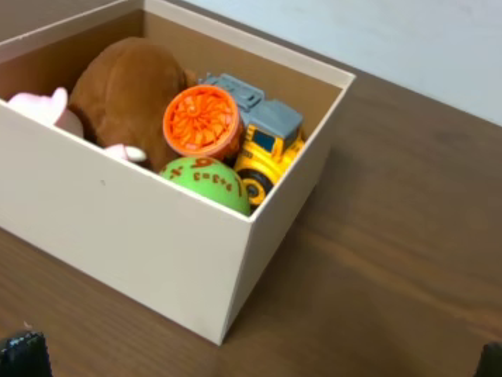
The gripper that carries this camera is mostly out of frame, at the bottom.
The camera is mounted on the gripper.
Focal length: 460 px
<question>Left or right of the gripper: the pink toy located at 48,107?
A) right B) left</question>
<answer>B)</answer>
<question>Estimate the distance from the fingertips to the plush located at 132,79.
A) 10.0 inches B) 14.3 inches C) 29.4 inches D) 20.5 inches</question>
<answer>A)</answer>
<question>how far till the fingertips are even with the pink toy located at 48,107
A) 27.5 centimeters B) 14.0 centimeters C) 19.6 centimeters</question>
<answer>C)</answer>
